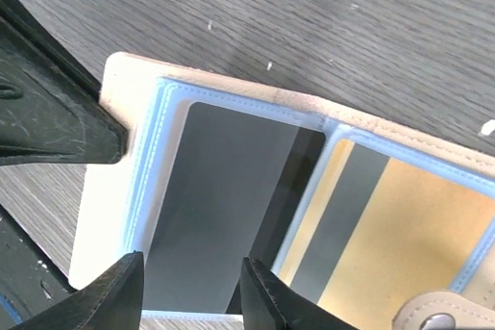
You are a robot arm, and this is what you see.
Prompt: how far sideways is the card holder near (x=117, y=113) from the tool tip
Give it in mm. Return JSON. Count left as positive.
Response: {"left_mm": 22}

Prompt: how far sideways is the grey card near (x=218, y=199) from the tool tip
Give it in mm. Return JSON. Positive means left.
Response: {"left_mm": -11}

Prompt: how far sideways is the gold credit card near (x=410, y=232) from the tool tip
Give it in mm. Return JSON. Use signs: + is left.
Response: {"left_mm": -77}

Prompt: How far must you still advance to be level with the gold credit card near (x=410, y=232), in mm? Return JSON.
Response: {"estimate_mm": 6}

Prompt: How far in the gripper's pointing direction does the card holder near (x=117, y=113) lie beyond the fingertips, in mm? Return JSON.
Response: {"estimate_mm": 28}

